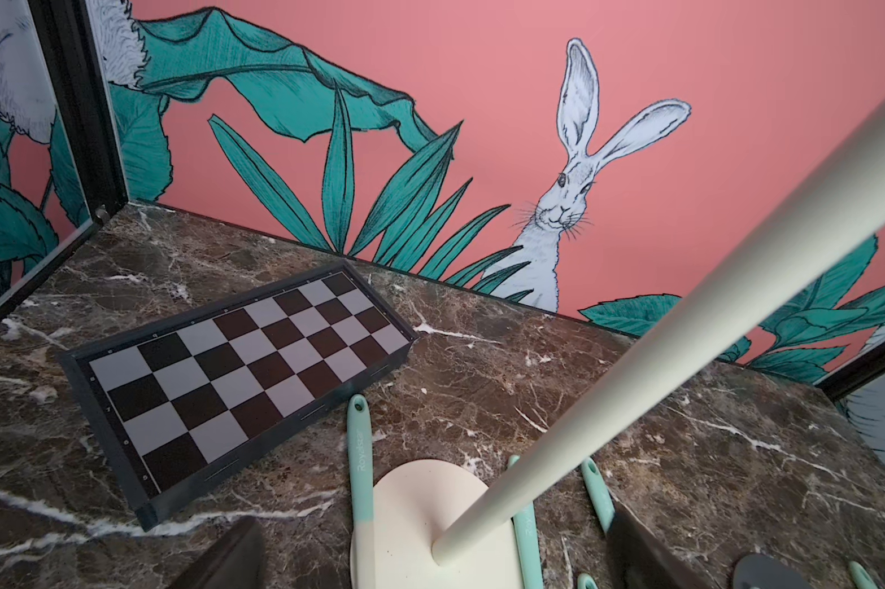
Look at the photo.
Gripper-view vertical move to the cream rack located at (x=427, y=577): down
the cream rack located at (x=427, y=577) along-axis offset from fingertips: 10.4 cm
